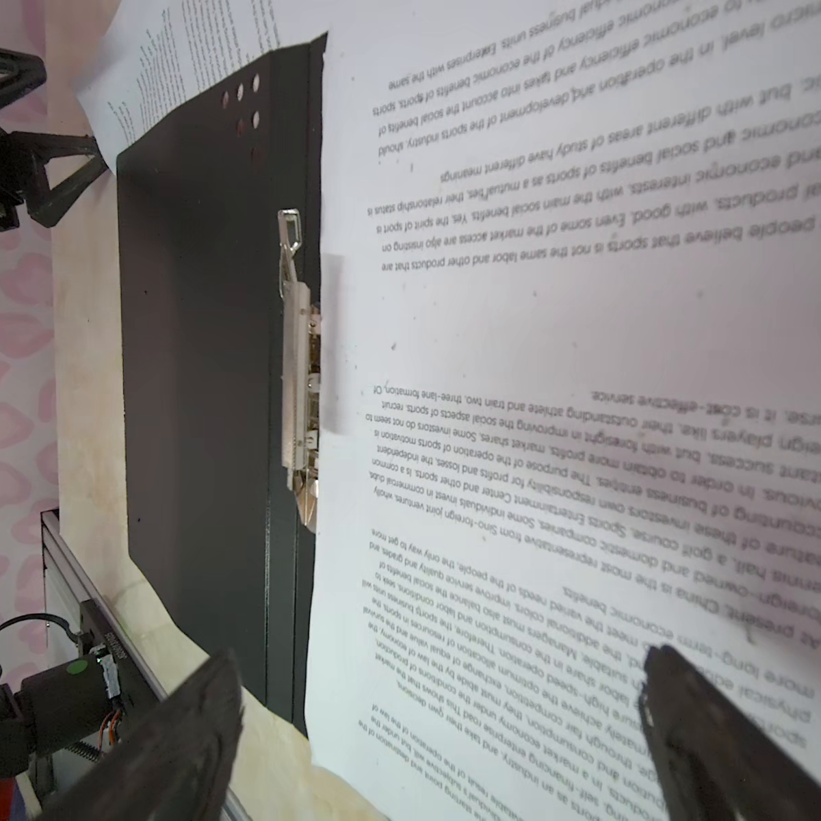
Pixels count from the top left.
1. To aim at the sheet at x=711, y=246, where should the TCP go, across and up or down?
right by 63 millimeters / up by 72 millimeters
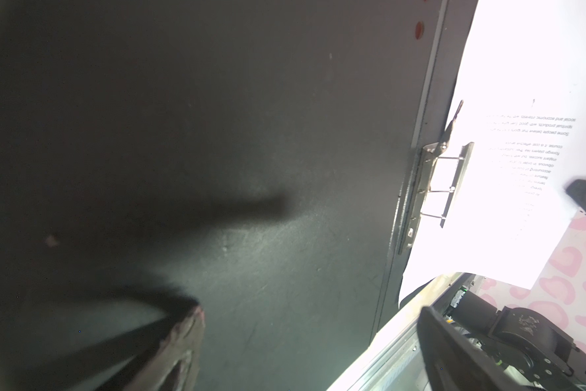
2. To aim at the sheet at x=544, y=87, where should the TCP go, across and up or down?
right by 220 millimeters / up by 77 millimeters
